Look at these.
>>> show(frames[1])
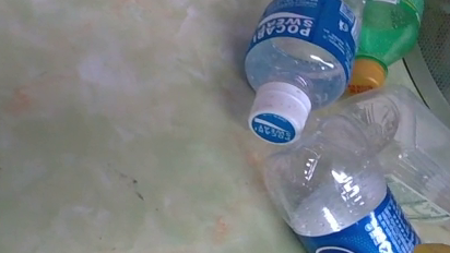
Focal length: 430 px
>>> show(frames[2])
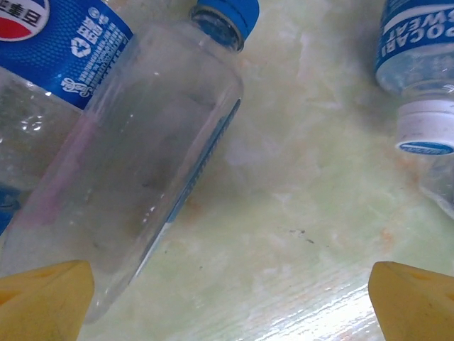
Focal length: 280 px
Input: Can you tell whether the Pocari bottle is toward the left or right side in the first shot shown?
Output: right
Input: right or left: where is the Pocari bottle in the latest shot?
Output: left
